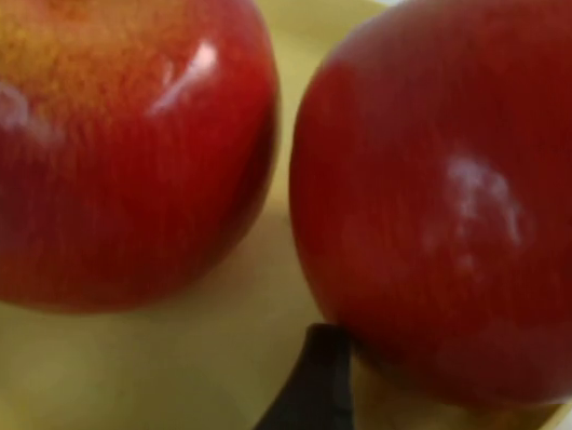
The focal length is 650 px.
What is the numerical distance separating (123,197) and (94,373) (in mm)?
56

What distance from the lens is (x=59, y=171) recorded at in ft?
0.324

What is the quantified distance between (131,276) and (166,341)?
40 mm

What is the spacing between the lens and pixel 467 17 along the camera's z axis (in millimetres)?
93

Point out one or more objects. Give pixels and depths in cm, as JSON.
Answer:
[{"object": "plate", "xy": [122, 393], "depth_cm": 13.8}]

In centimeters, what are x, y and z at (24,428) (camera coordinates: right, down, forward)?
(-5.2, 4.2, 13.0)

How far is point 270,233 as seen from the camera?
17.5 centimetres

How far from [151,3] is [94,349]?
77 millimetres

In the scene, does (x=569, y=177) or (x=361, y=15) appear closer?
(x=569, y=177)

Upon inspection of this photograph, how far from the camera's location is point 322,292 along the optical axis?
0.363ft

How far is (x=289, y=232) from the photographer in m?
0.176

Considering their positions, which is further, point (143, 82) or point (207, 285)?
point (207, 285)

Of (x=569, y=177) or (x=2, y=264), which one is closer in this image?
(x=569, y=177)

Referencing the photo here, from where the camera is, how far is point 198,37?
0.355 ft

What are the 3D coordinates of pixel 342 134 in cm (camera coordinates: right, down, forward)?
(0.9, -1.2, 10.0)

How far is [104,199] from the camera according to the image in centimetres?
10.2

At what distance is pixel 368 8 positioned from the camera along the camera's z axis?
0.737 ft
